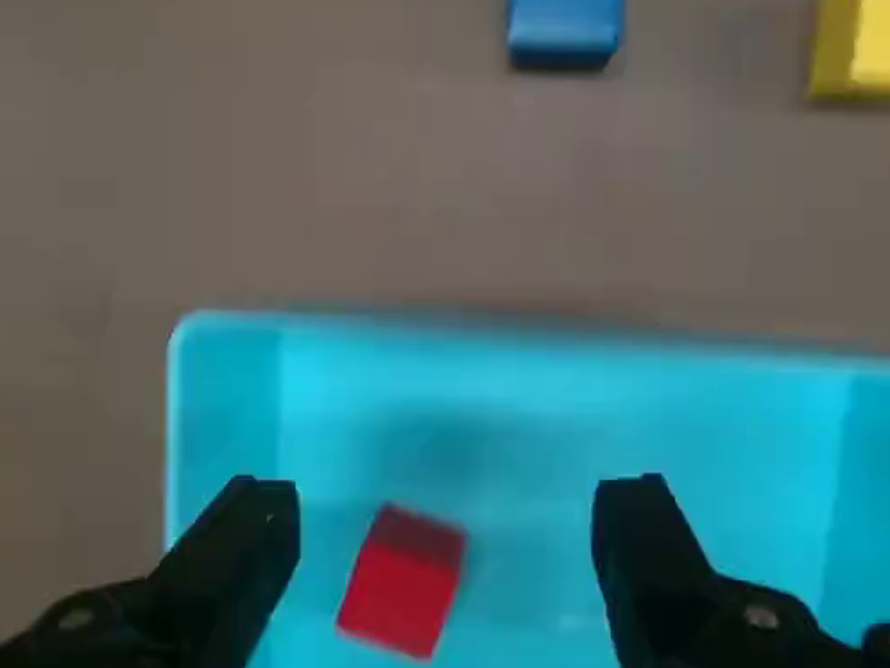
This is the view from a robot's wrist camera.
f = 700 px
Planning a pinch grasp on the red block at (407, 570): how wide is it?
48 mm wide.
